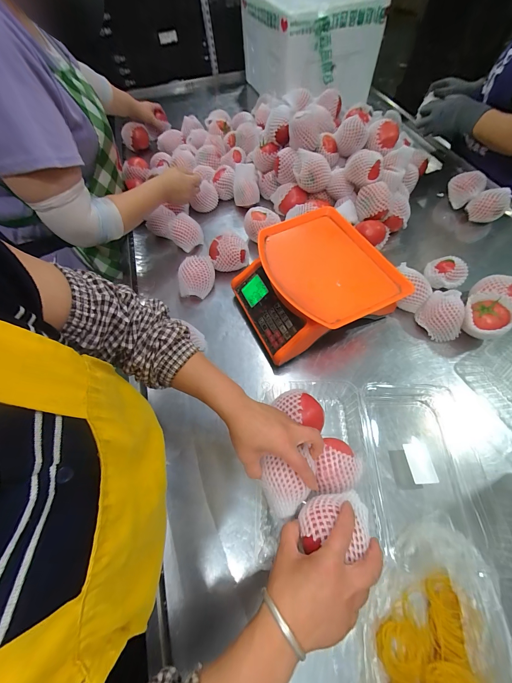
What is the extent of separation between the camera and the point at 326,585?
276 millimetres

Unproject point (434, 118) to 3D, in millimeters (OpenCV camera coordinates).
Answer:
(515, -643, 783)

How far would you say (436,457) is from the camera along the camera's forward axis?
46.5cm

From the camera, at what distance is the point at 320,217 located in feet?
2.004

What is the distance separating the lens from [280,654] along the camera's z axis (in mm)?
254

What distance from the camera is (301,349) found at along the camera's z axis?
53.1 cm

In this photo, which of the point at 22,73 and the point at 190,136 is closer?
the point at 22,73

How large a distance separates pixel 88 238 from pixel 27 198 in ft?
0.350

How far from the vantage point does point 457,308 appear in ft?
1.744

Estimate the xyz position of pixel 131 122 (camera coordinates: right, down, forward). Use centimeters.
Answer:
(-43.2, -76.3, 94.5)

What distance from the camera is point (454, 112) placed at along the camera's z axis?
761 millimetres

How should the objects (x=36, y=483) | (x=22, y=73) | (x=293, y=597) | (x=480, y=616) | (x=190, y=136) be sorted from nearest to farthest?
(x=36, y=483)
(x=293, y=597)
(x=480, y=616)
(x=22, y=73)
(x=190, y=136)

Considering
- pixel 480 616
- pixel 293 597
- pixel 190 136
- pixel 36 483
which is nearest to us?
pixel 36 483

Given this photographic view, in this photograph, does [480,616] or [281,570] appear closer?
[281,570]

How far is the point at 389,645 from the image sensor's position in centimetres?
34.7

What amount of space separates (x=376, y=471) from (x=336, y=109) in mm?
1008

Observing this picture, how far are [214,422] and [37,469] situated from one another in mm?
339

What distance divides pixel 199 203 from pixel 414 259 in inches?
24.31

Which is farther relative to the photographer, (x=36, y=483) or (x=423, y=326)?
(x=423, y=326)

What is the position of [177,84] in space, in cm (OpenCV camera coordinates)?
(-36.3, -118.6, 125.5)

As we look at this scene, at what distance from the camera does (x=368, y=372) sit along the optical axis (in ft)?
1.783

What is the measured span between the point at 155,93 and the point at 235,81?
0.389 meters

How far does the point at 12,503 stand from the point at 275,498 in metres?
0.281
